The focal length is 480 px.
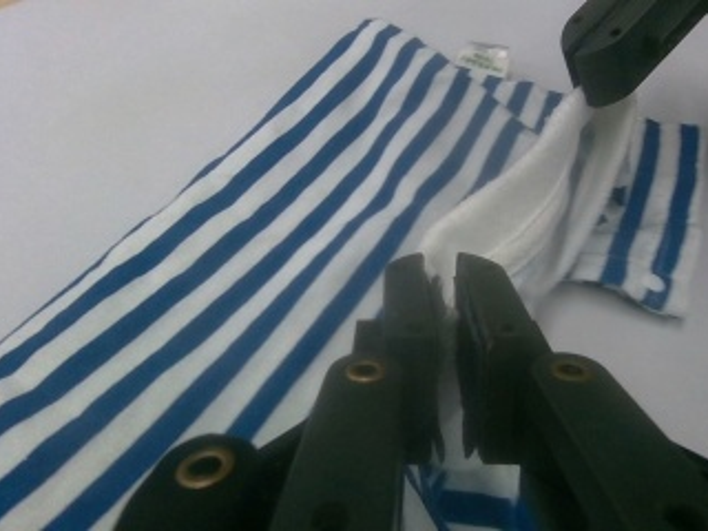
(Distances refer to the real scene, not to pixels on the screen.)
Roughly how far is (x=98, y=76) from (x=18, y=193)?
0.096m

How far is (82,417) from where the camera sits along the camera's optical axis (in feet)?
0.507

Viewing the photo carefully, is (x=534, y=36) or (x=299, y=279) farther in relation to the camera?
(x=534, y=36)

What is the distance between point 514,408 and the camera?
0.075 metres

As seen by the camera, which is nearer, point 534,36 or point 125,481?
point 125,481

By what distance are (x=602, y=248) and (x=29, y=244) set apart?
0.234 meters

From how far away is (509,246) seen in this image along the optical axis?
0.508 ft

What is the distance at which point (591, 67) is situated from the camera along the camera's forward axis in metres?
0.136

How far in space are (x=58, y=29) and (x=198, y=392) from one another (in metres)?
0.281

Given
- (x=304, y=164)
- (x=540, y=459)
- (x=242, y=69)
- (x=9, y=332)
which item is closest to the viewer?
(x=540, y=459)

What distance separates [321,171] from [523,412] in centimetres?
17.4

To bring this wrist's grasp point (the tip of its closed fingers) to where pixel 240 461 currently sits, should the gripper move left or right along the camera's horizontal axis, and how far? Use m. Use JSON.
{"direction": "left", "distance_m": 0.033}

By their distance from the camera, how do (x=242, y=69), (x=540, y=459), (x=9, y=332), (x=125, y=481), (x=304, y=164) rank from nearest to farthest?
1. (x=540, y=459)
2. (x=125, y=481)
3. (x=9, y=332)
4. (x=304, y=164)
5. (x=242, y=69)

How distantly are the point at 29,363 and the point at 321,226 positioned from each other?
0.112 metres

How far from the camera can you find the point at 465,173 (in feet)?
0.726

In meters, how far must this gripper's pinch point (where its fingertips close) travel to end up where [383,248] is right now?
0.084

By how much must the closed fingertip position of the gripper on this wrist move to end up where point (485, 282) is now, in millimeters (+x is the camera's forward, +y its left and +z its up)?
(-19, -6, 3)

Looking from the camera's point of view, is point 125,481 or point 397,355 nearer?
point 397,355

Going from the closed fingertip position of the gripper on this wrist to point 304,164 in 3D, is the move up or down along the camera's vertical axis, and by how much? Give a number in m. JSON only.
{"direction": "up", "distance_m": 0.054}

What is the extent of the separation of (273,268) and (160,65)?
175mm

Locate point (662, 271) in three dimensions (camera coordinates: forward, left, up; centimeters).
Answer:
(18.1, -12.3, -0.2)

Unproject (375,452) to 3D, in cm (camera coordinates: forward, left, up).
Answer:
(5.7, -0.3, -2.2)

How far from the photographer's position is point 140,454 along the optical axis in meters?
0.148

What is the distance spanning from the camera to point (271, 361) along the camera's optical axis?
16.5 centimetres

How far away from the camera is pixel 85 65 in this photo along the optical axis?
29.0cm

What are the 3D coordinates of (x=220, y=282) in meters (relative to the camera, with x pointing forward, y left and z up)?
(0.188, 0.051, -0.006)

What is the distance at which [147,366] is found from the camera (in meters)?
0.166
